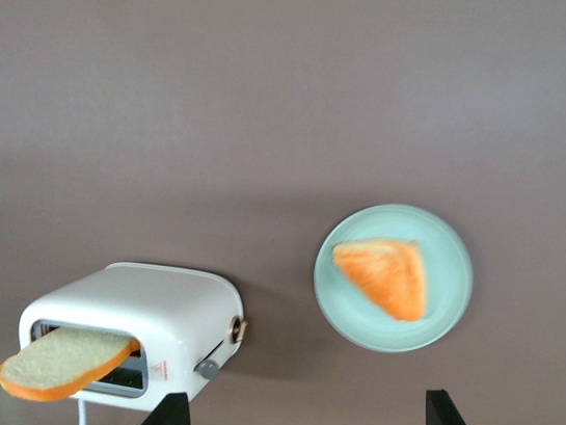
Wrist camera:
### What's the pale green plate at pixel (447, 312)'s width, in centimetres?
20.7

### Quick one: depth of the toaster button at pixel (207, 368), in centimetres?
45.6

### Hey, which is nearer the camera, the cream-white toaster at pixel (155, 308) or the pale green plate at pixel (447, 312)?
cream-white toaster

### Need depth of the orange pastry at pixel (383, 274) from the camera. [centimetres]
50.1

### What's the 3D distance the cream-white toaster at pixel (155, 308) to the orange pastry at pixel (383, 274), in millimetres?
274

